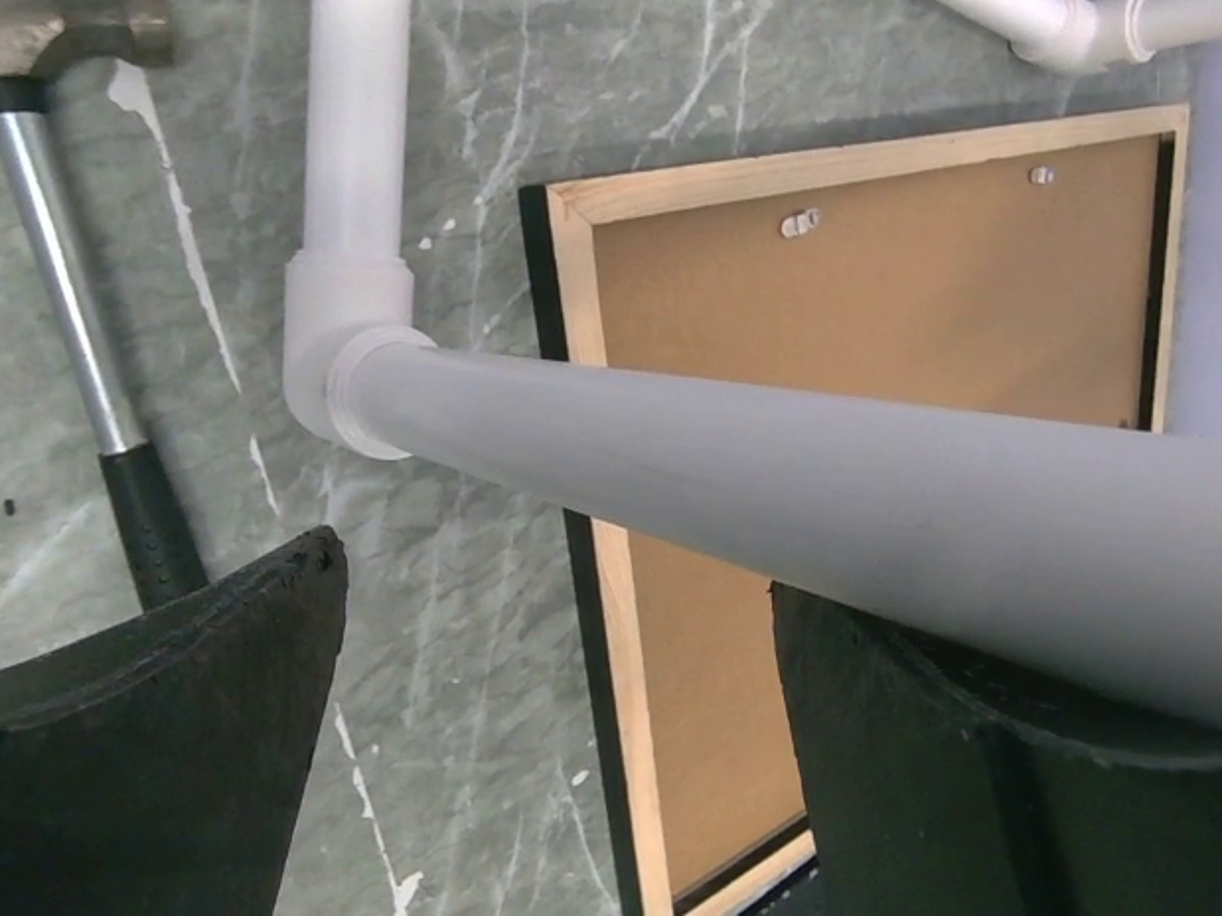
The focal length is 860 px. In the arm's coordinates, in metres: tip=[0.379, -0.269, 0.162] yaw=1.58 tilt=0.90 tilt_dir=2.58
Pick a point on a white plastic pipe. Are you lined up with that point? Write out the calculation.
White plastic pipe: at (861, 480)
Going straight down, the gripper lands at: (308, 436)
Error right in the picture ≈ 0.006 m
Error up in the picture ≈ 0.022 m (measured parallel to the ground, though from here the point appears below the landing spot)
Picture right, in the arm's axes = (cos(yaw), sin(yaw)) = (cos(1.58), sin(1.58)) = (-0.009, 1.000)
Picture up, in the arm's axes = (-sin(yaw), cos(yaw)) = (-1.000, -0.009)
Move = error right × picture right + error up × picture up = 0.006 × (-0.009, 1.000) + 0.022 × (-1.000, -0.009) = (-0.022, 0.006) m
Target = tip + move = (0.379, -0.269) + (-0.022, 0.006) = (0.357, -0.263) m
Distance to move = √((-0.022)² + 0.006²) = 0.023 m
Lined up (within 0.02 m)? 0.023 ≥ 0.02, so no
